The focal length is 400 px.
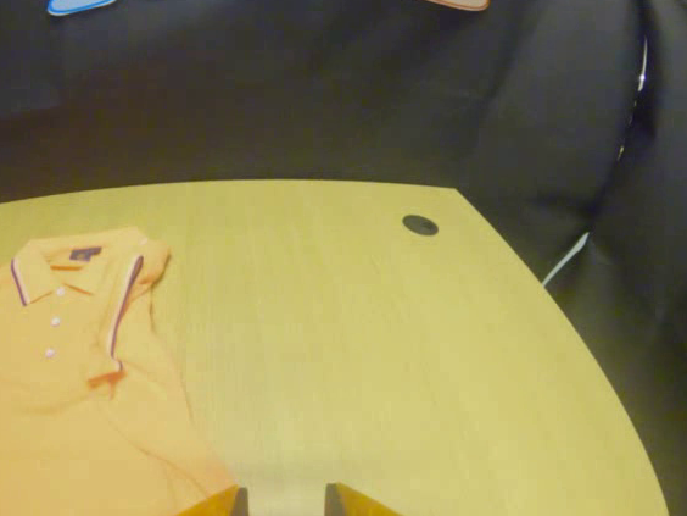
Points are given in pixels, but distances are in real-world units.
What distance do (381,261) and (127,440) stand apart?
369mm

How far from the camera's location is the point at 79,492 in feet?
0.59

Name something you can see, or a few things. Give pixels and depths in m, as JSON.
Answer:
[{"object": "shirt", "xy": [28, 423], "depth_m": 0.208}, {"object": "black cloth wall", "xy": [284, 106], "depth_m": 0.558}, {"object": "worktop", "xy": [357, 362], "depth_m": 0.348}]

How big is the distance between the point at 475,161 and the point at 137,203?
0.59 metres

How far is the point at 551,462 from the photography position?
0.909 feet

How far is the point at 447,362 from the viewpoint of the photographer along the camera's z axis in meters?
0.37

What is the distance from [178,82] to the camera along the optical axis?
1.568 ft

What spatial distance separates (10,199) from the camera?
51.2 centimetres

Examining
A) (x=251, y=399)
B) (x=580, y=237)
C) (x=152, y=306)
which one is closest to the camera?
(x=251, y=399)

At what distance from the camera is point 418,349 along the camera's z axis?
37.5 cm

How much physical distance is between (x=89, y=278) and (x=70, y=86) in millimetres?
344

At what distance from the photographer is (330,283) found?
0.44 m

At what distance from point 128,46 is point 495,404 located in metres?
0.66

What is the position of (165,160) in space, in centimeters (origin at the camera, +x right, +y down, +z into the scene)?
(-28.0, -19.1, 57.4)

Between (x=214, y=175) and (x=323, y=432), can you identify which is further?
(x=214, y=175)

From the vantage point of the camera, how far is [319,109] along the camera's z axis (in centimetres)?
57.5

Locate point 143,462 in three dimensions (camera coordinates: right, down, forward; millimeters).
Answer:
(-141, 162, 214)

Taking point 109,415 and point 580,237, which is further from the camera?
point 580,237
